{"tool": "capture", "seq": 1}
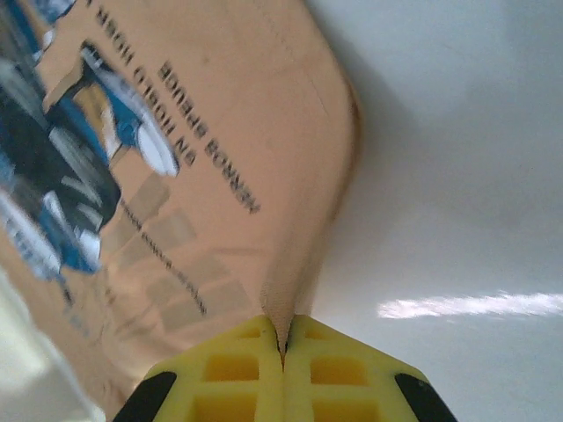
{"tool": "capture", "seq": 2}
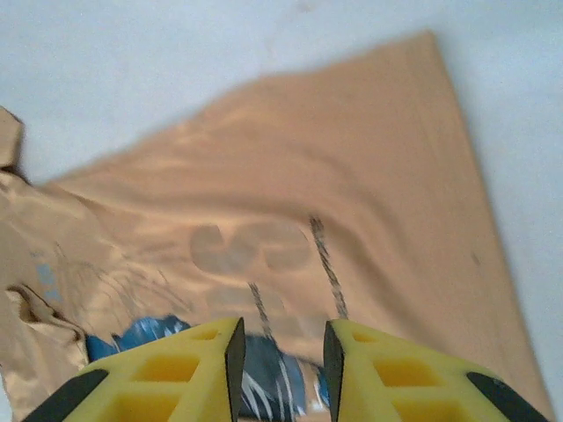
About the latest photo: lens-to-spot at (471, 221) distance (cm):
17.3
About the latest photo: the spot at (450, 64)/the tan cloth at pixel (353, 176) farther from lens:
tan cloth at pixel (353, 176)
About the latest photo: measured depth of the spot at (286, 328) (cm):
23.7
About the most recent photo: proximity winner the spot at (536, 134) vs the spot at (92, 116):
spot at (536, 134)
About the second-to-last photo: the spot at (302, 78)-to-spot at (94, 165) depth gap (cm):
8.3
